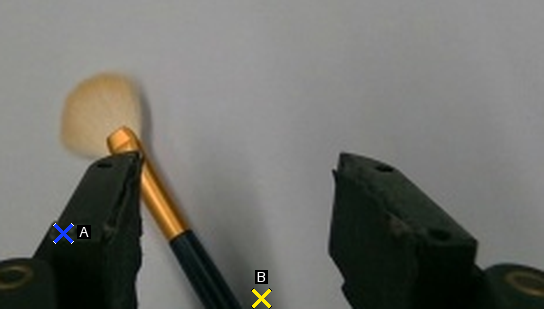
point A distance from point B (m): 0.078
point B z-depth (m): 0.136
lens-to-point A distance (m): 0.068
